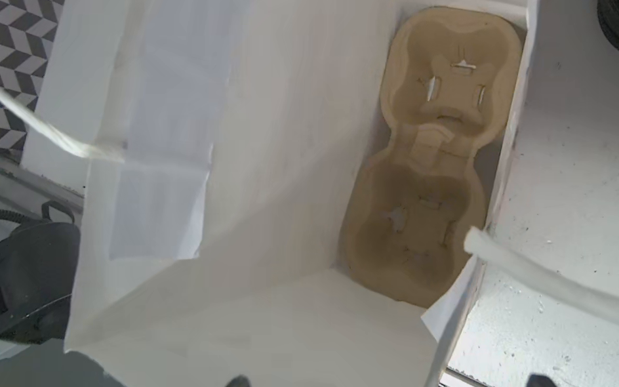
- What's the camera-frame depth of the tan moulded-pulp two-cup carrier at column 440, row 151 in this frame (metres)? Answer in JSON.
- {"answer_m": 0.334}
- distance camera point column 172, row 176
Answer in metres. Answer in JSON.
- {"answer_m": 0.190}
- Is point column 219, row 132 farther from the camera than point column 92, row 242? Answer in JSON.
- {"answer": true}
